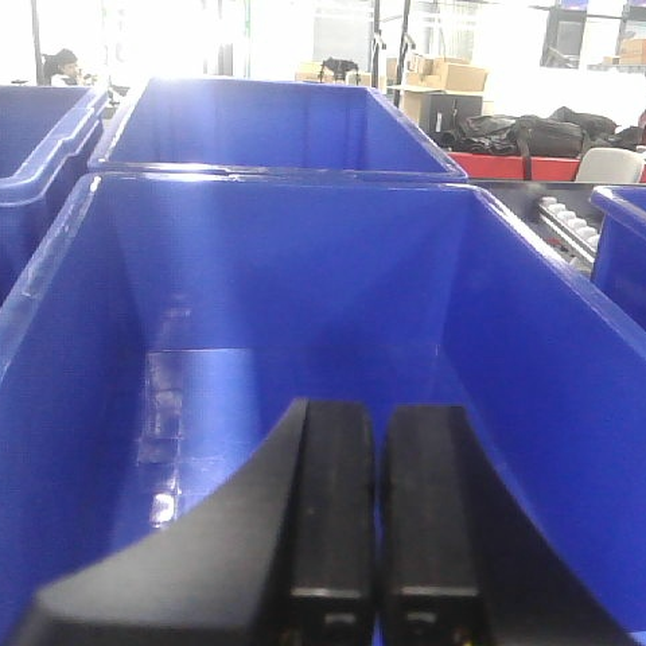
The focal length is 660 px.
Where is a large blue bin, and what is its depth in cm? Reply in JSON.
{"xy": [206, 124], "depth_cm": 97.2}
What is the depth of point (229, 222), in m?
0.572
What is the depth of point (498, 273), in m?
0.542
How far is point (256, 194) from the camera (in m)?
0.567
